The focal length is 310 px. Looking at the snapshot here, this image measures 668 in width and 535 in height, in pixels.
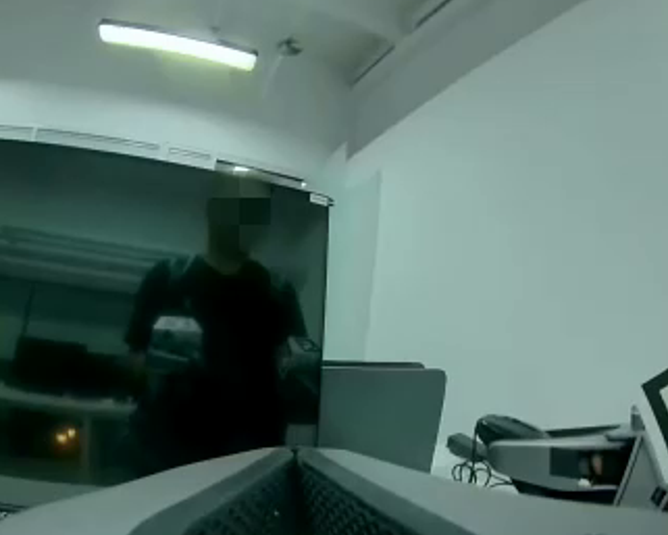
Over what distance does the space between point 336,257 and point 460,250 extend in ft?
4.666

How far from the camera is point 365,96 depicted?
3.735 metres

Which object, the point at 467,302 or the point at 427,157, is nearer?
the point at 467,302

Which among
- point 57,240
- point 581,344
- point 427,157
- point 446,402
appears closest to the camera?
point 57,240

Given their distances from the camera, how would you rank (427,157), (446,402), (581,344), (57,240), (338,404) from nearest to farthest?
(57,240) → (338,404) → (581,344) → (446,402) → (427,157)

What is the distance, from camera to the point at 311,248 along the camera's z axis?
0.370 meters

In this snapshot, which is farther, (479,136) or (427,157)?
(427,157)

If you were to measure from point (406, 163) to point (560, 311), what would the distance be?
5.172ft

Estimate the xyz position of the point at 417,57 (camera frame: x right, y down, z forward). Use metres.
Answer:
(0.879, -2.150, 2.941)

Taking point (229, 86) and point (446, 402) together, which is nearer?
point (446, 402)

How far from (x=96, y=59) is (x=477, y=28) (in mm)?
3656

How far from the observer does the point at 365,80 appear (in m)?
3.671

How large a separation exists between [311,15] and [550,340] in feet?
11.756

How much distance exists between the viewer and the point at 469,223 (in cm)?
183.0

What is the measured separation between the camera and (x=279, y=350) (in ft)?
1.100

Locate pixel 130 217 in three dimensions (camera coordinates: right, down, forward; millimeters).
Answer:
(-205, -55, 281)

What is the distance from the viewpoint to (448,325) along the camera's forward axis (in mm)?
1839

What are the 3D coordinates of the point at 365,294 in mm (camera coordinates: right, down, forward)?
(259, 221, 2591)

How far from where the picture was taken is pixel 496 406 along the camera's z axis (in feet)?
4.769

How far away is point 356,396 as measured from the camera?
1.499ft

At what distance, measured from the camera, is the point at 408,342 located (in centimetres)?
208.9

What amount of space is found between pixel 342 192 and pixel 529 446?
313.6 centimetres

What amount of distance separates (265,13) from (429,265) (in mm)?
2986
